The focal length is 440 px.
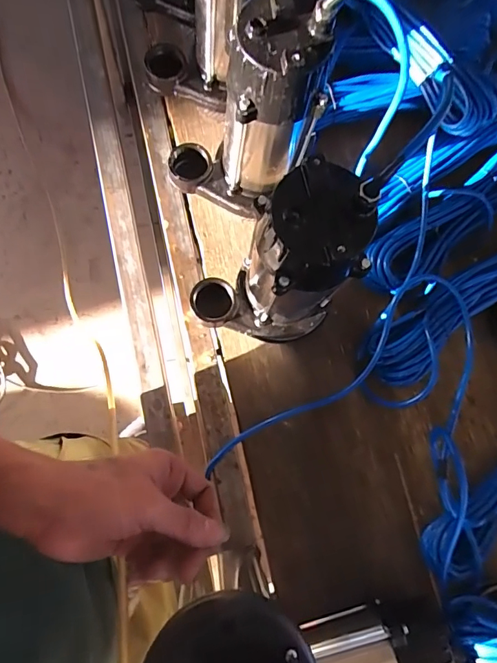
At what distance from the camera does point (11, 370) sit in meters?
1.319

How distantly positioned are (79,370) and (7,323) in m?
0.261

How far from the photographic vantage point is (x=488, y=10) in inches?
26.93

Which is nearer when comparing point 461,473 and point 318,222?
point 318,222

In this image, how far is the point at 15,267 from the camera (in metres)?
1.386

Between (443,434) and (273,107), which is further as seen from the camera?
(443,434)

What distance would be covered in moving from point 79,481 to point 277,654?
0.171 meters

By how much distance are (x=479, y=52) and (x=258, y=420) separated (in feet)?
2.157

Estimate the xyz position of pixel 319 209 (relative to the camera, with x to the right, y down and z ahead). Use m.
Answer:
(0.054, -0.094, 0.341)

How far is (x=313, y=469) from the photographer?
0.567 metres

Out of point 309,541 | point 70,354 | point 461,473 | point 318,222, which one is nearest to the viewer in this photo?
point 318,222

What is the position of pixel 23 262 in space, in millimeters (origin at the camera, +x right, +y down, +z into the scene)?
(-723, -219, 1393)

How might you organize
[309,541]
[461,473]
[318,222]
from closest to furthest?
[318,222]
[461,473]
[309,541]

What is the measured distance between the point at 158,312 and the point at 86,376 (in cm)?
29.6

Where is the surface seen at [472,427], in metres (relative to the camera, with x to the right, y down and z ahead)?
(0.296, 0.128, 0.592)

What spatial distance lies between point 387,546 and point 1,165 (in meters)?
1.512

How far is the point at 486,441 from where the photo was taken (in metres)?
0.589

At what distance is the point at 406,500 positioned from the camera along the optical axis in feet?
1.855

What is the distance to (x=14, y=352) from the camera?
1.324m

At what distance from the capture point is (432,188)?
623mm

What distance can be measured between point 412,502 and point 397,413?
0.368 ft

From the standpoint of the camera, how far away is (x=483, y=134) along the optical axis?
0.637m

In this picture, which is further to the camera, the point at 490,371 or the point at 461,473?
the point at 490,371
